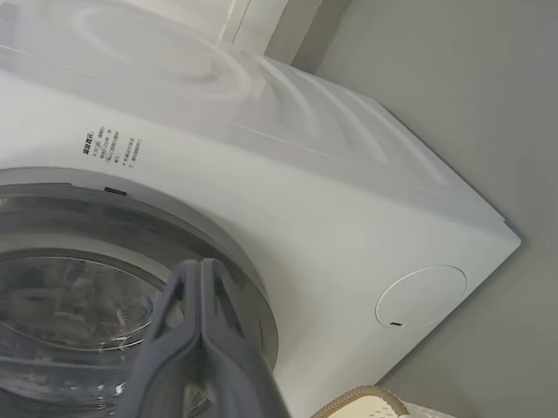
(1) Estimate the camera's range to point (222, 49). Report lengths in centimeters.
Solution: About 56.3 centimeters.
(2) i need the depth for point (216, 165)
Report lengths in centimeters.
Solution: The depth is 34.5 centimeters.
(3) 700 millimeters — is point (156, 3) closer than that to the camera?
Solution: No
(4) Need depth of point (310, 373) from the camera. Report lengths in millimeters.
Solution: Roughly 543 millimeters.
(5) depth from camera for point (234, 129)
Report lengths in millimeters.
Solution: The camera is 368 millimeters from point (234, 129).
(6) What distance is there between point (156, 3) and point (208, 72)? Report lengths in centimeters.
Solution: Approximately 55.5 centimeters.
